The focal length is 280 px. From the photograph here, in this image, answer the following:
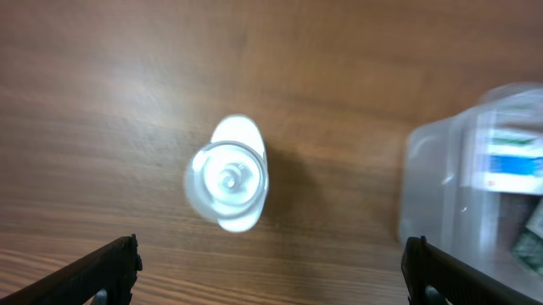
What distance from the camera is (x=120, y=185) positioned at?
229 millimetres

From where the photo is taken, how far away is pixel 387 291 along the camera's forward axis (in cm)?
23.6

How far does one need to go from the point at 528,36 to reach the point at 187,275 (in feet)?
1.214

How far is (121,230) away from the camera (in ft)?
0.746

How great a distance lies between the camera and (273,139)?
236mm

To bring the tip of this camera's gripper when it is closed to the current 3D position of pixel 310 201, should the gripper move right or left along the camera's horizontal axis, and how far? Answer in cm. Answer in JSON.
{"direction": "right", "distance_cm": 3.4}

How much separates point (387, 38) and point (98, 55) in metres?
0.251

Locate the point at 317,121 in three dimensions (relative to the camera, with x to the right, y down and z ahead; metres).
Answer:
(0.040, -0.027, 0.238)

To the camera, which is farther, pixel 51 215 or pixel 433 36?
pixel 433 36

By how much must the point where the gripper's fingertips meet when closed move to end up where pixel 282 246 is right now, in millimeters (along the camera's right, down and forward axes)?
(10, 45, 138)

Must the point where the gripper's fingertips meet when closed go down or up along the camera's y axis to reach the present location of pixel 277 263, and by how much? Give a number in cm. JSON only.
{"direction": "down", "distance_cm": 6.0}

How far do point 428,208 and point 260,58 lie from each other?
0.646 feet

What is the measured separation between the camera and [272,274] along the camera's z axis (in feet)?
0.761

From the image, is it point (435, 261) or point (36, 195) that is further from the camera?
point (36, 195)

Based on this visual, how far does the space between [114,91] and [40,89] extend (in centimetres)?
6.0

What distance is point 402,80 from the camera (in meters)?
0.243

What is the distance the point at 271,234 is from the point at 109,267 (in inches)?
6.50

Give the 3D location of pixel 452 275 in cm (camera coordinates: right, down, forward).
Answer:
(4.6, 3.2, 7.0)

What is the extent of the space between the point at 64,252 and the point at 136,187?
7.8cm

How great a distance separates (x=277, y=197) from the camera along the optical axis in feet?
0.768

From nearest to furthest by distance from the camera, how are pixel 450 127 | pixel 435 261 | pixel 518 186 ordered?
pixel 435 261 < pixel 518 186 < pixel 450 127

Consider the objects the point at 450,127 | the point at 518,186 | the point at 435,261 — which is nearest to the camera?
the point at 435,261

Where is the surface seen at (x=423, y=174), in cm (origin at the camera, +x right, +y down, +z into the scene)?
(13.3, 1.8, 24.1)

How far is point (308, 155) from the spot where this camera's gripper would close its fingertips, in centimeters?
14.9

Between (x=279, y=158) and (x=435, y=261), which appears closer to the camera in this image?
(x=435, y=261)

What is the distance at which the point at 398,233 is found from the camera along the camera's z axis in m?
0.238

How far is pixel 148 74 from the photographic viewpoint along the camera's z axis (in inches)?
9.20
